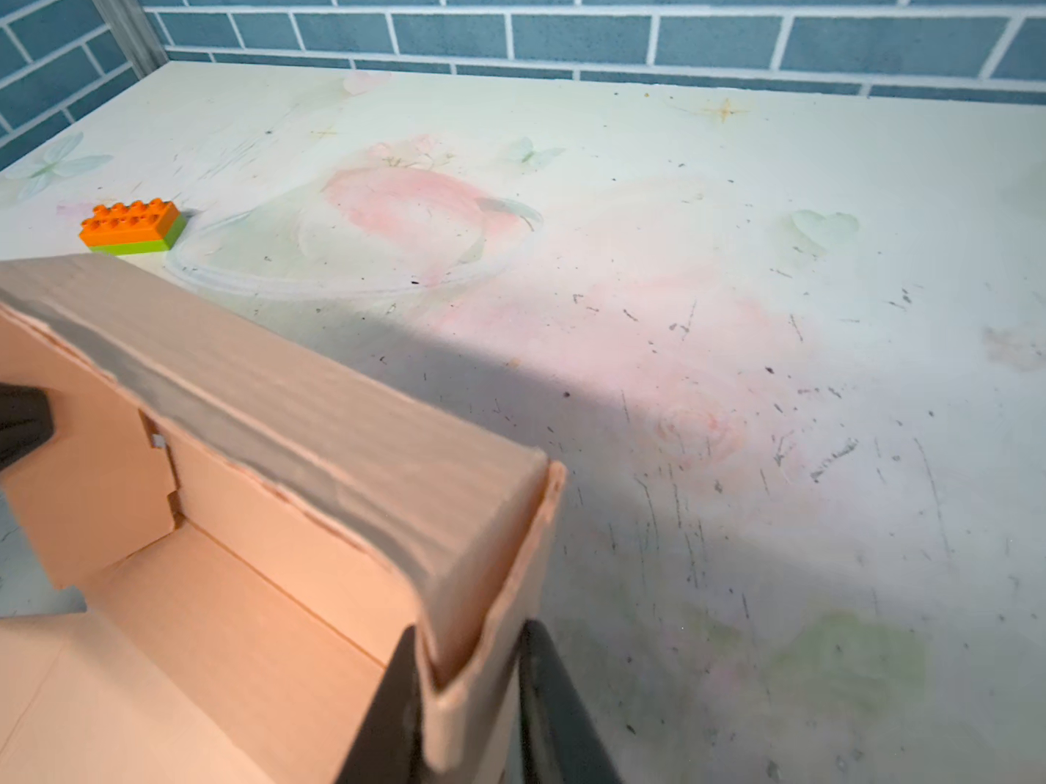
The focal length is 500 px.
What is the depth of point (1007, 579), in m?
0.173
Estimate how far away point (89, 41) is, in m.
0.604
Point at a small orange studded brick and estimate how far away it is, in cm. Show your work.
Pixel: (119, 223)
Edge pixels: (81, 228), (177, 218)
Size in the image = sqrt((177 - 81)**2 + (228 - 218)**2) = 97 px
Physical size ~ 7.0 cm
Depth = focal length * physical size / size in the image = 500 * 7.0 / 97 = 36.1 cm
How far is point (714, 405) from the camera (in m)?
0.230
